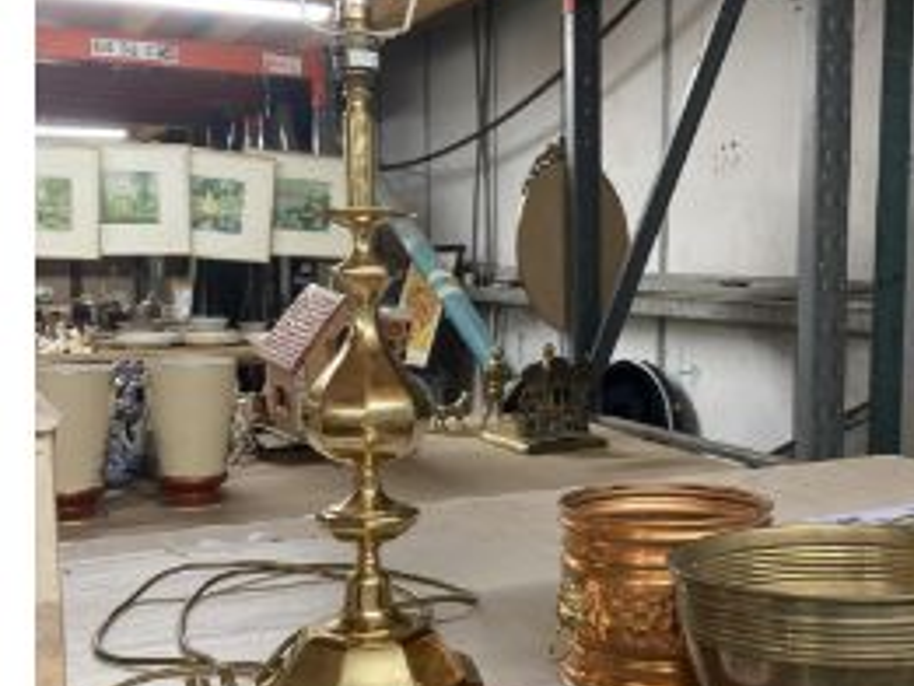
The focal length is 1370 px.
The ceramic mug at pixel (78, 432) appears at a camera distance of 136.0 centimeters.
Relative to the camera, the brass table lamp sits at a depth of 83.2 centimeters.
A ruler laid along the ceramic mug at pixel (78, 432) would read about 15.3 centimeters.
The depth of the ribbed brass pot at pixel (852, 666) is 63.7 centimeters.
